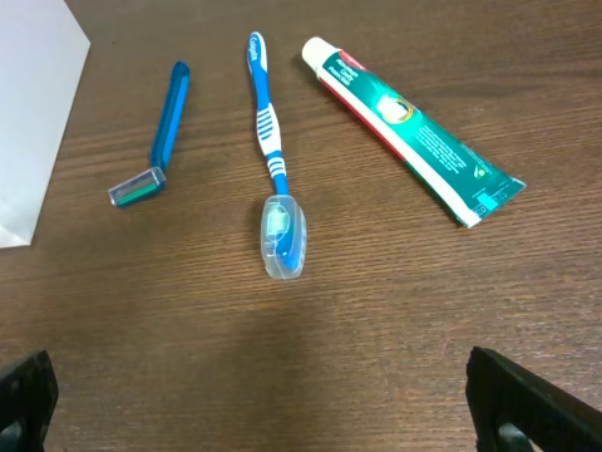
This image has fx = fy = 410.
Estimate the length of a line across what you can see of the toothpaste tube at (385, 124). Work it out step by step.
Real span ≈ 12.7 cm
Opposite edges: (313, 71), (498, 207)
Span in the image = √((498 − 313)² + (207 − 71)²) = 230 px
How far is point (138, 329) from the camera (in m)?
0.201
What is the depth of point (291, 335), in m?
0.184
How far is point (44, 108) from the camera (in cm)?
27.1
